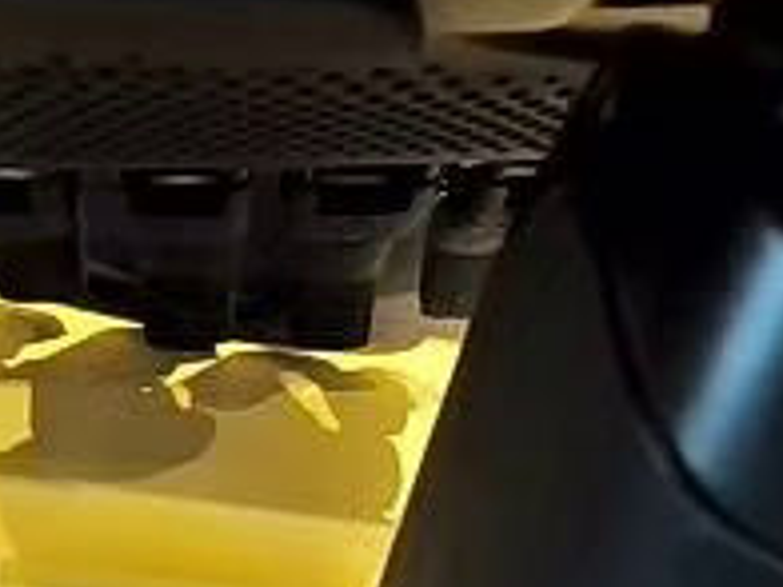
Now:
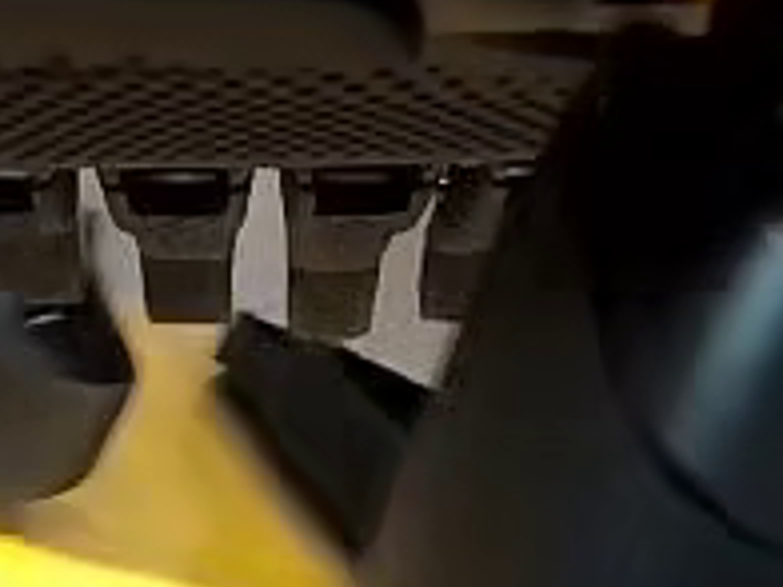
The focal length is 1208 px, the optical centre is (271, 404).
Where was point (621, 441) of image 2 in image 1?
on the gripper
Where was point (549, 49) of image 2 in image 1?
on the gripper
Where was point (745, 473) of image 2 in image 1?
on the gripper
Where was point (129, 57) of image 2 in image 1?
on the gripper
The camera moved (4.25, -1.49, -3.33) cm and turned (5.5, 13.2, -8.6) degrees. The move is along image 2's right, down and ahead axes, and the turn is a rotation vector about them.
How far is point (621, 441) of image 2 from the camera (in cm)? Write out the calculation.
Same point in image 1: it moves with the camera, so can't triangulate
Depth ≈ 5.1 cm
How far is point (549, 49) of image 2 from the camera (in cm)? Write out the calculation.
Same point in image 1: it moves with the camera, so can't triangulate
Depth ≈ 6.2 cm
